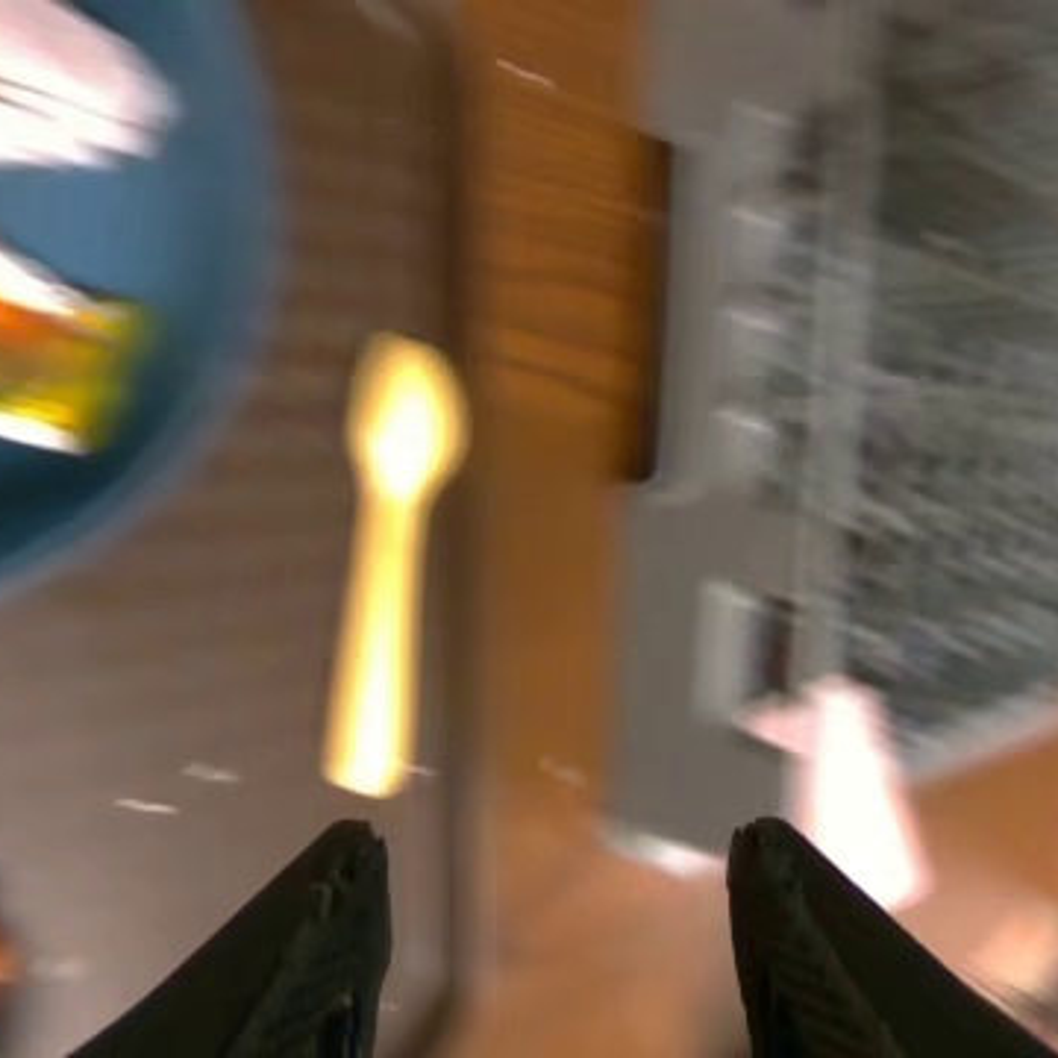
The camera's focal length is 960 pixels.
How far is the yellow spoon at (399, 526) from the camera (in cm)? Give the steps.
Real size ~ 16.2 cm
Opposite edges: (382, 796), (412, 341)
Size in the image = sqrt((412 - 382)**2 + (796 - 341)**2) = 456 px
Distance from the camera = focal length * real size / size in the image = 960 * 16.2 / 456 = 34.1 cm
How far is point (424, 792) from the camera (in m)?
0.359
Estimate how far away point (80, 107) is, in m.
0.237
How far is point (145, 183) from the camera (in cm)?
25.7
